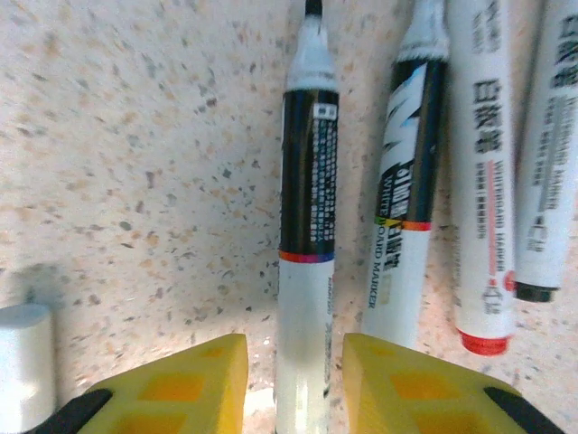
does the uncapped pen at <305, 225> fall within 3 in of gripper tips Yes.
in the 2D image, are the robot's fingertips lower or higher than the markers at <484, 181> Lower.
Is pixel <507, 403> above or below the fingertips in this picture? Below.
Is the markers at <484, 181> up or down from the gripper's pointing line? Up.
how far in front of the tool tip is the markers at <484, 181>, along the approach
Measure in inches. 0.9 in.
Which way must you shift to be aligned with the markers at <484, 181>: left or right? Right.
